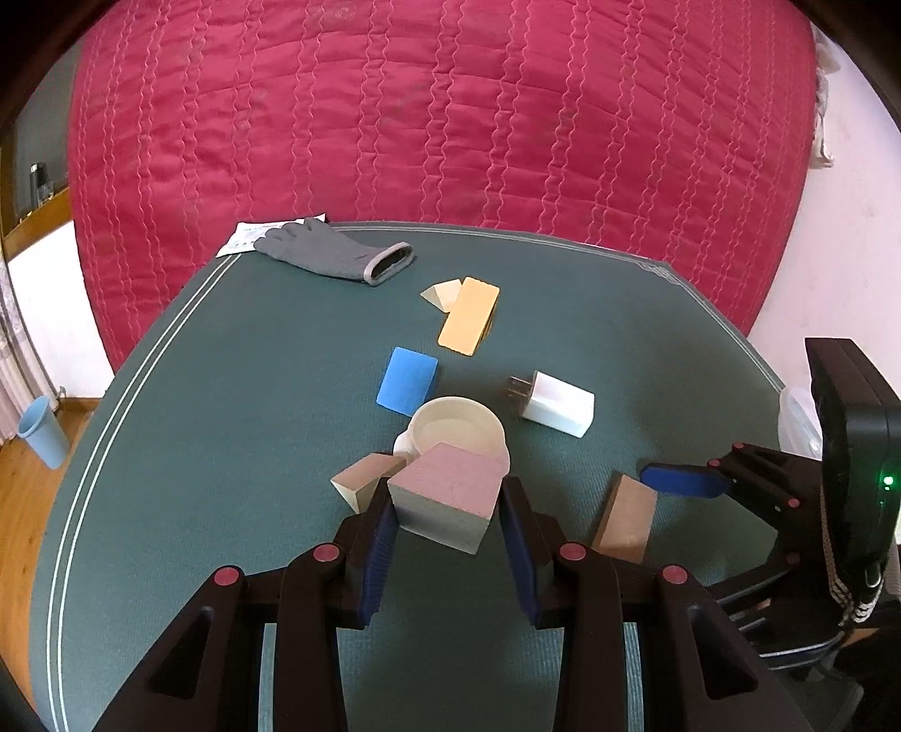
the white charger depth from viewpoint	8 inches.
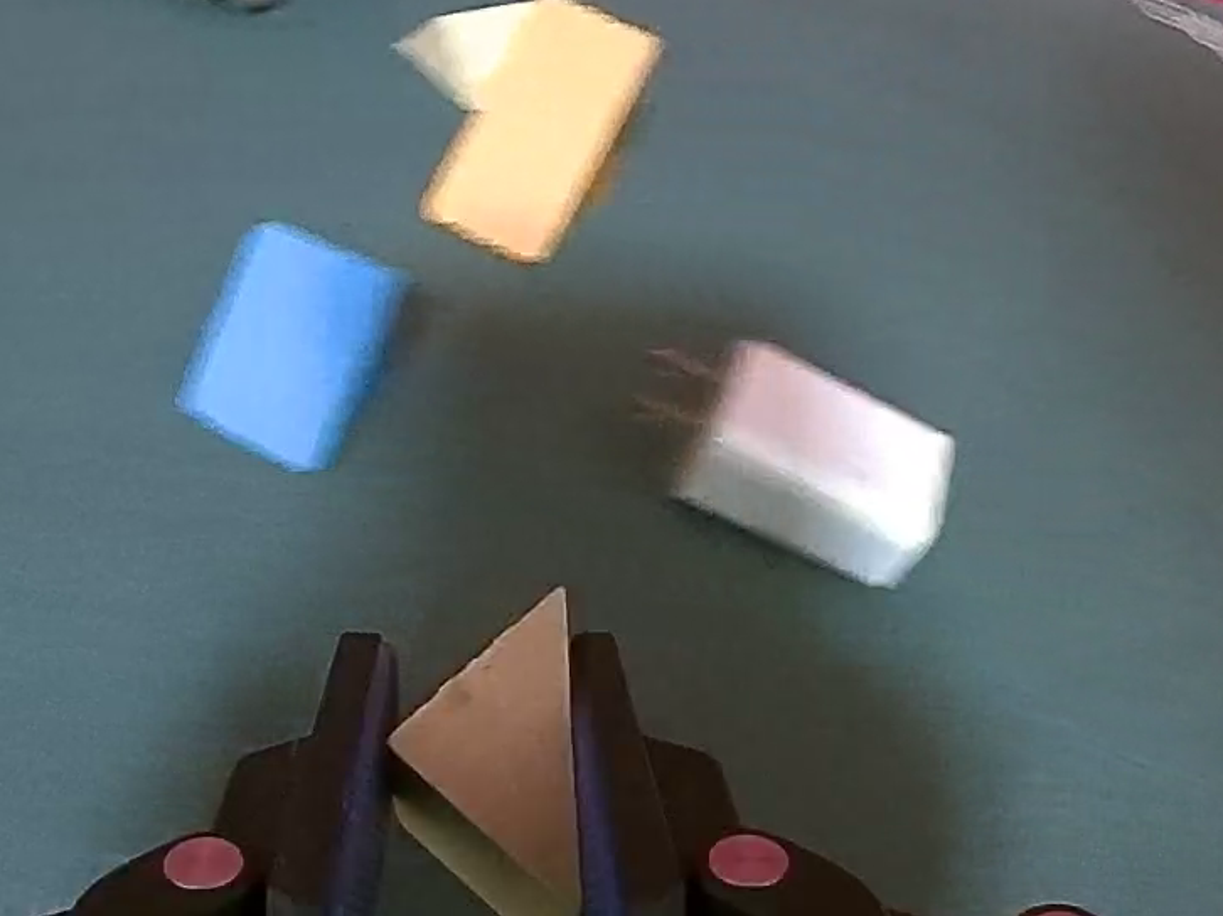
the tan wooden triangle at 484,793 depth from viewpoint	4 inches.
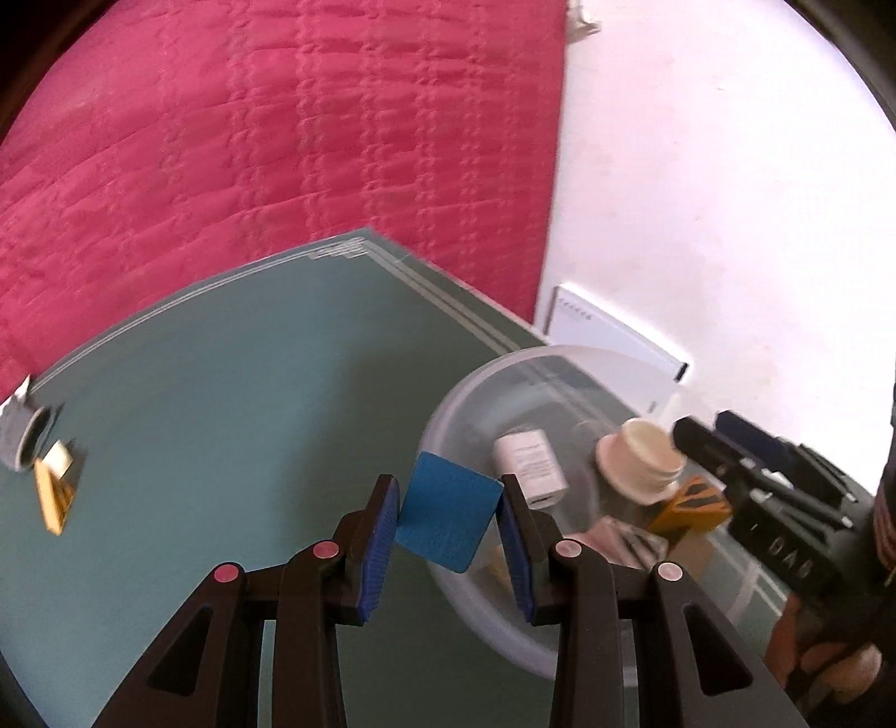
the blue block depth from viewpoint	4 inches.
